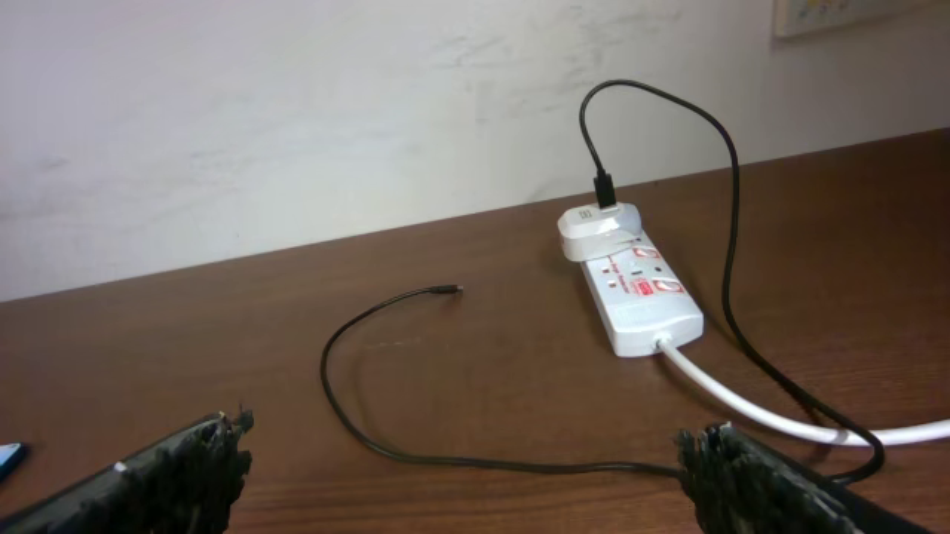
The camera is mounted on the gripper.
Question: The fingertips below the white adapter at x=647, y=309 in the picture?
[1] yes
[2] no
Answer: 1

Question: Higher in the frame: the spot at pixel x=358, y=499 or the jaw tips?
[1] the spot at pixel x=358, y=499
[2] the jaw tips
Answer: 2

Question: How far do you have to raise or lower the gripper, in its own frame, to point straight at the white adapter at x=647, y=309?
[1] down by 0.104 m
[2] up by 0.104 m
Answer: 1

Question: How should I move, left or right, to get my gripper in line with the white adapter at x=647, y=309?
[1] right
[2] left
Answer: 1

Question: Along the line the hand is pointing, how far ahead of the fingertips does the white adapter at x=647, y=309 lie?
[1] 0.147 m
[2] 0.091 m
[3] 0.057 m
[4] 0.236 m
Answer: 4

